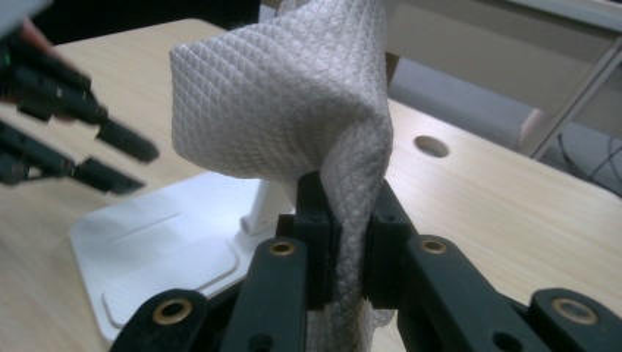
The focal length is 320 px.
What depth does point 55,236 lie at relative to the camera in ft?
0.834

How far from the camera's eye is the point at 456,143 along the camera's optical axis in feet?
1.509

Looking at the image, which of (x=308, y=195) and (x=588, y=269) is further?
(x=588, y=269)

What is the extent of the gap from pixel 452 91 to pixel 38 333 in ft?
7.757

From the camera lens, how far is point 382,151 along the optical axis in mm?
79

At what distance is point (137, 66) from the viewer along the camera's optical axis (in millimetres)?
475

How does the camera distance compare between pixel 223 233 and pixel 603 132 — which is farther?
pixel 603 132

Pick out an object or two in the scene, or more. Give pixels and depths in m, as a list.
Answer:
- cloth [286,94]: 0.080 m

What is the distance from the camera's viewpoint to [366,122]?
0.078 metres

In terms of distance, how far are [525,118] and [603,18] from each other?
3.306 feet

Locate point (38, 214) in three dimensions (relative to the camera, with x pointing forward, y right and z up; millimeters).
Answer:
(266, -228, -33)

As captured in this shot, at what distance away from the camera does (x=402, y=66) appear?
233.7 centimetres

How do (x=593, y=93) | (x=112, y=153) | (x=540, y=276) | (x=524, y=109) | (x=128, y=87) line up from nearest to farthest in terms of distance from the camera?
(x=540, y=276) → (x=112, y=153) → (x=128, y=87) → (x=593, y=93) → (x=524, y=109)

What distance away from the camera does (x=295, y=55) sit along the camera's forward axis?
80 millimetres

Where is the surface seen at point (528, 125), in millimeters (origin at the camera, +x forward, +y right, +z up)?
(1768, 1219, 283)

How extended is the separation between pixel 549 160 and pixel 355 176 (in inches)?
78.53

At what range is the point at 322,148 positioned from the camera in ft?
0.287

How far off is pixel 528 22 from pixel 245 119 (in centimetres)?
156.2
